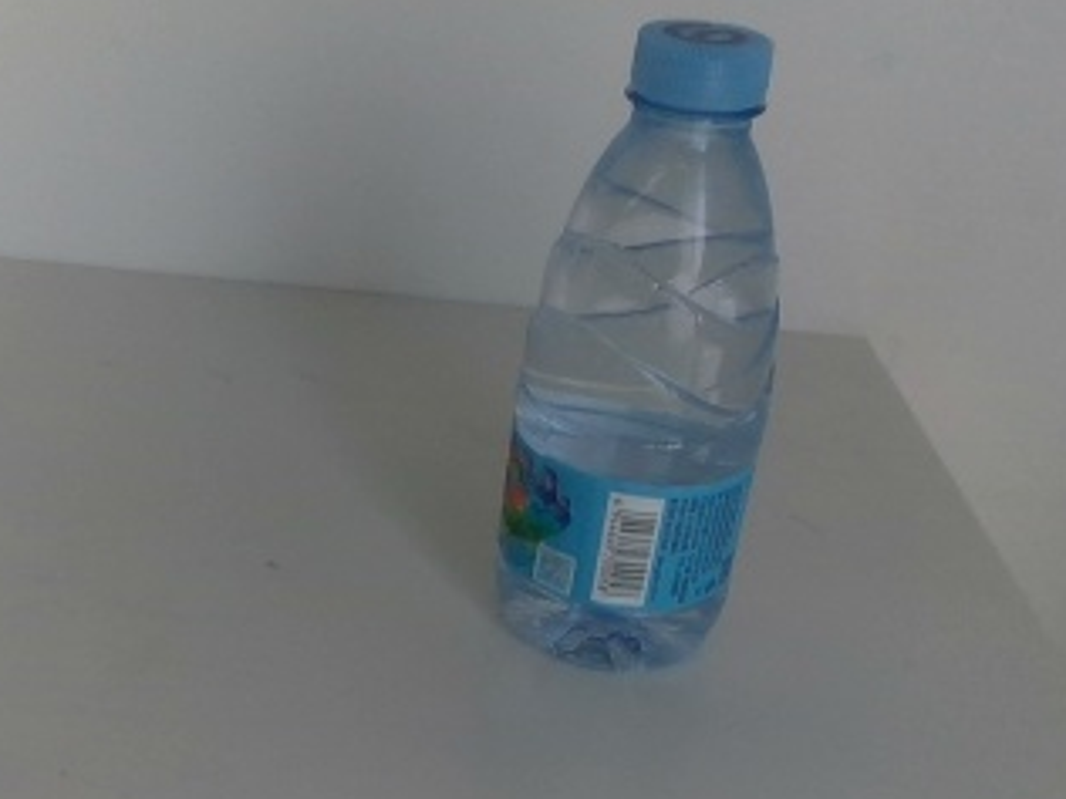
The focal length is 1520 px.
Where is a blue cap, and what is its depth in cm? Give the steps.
Location: (699, 75)
Opposite edges: (635, 61), (766, 74)
Size in pixels = √((766 - 635)² + (74 - 61)²) = 132 px
Physical size ≈ 3.0 cm
Depth = focal length × physical size / size in pixels = 1520 × 3.0 / 132 = 34.5 cm
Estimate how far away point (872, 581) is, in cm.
47.8
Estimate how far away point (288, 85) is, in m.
0.597
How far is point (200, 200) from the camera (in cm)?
62.3
